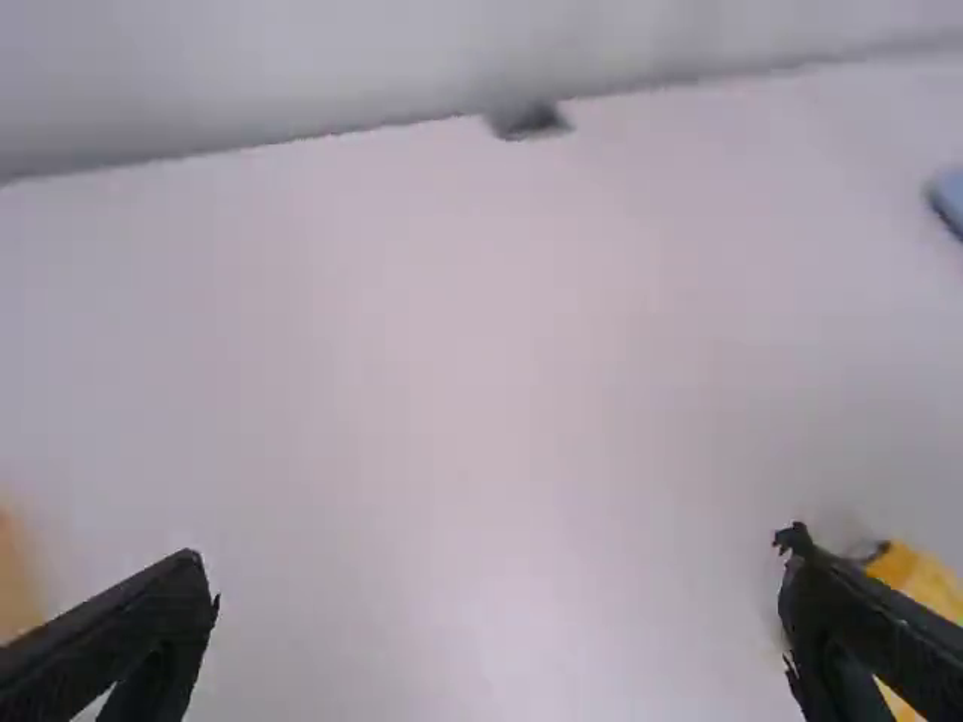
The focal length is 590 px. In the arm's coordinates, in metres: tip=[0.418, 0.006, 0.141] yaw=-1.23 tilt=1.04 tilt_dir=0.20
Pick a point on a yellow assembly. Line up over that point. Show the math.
Yellow assembly: pixel (930, 581)
Spot straight below the gripper: (397, 674)
Offset right in the image ≈ 0.254 m
Offset up in the image ≈ 0.041 m
Image right, in the arm's axes = (cos(yaw), sin(yaw)) = (cos(-1.23), sin(-1.23)) = (0.334, -0.942)
Image up, in the arm's axes = (-sin(yaw), cos(yaw)) = (0.942, 0.334)
Move = offset right × image right + offset up × image up = 0.254 × (0.334, -0.942) + 0.041 × (0.942, 0.334) = (0.123, -0.226) m
New position = tip + move = (0.418, 0.006) + (0.123, -0.226) = (0.541, -0.220) m
Length of the move = √(0.123² + (-0.226)²) = 0.257 m
Lined up to begin with (within 0.02 m)? 0.257 ≥ 0.02, so no
